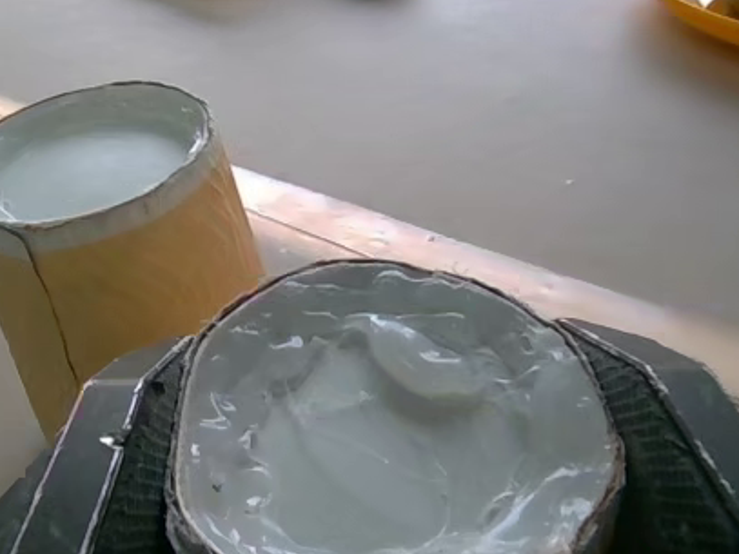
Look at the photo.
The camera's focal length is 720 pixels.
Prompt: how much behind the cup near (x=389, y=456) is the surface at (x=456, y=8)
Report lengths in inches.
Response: 12.3 in

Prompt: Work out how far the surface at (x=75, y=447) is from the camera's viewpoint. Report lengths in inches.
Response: 2.7 in

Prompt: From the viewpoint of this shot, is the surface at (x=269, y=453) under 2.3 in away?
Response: No

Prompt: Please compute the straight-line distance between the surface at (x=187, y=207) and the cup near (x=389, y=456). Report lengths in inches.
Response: 3.0 in

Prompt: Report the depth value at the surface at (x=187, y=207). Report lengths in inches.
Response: 5.5 in

